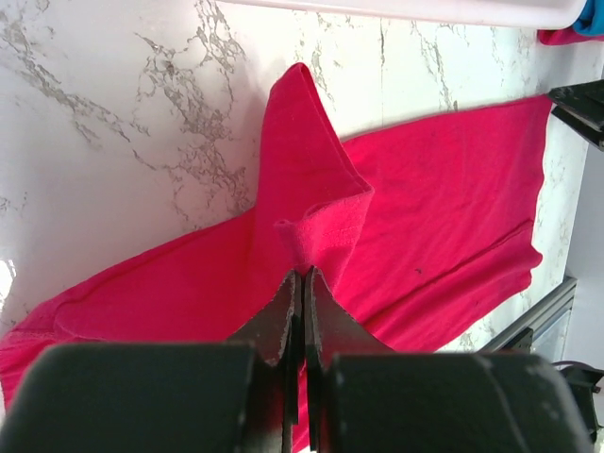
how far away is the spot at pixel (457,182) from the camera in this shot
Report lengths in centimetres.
That's 42.4cm.
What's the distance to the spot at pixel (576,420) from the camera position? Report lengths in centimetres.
Roughly 3.0cm.
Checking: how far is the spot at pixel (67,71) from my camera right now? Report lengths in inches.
About 7.6in.
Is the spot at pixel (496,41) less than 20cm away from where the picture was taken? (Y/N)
N
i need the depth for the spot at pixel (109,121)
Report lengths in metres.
Estimated at 0.210m.
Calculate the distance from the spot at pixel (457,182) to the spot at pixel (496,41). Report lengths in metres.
Approximately 0.162m.
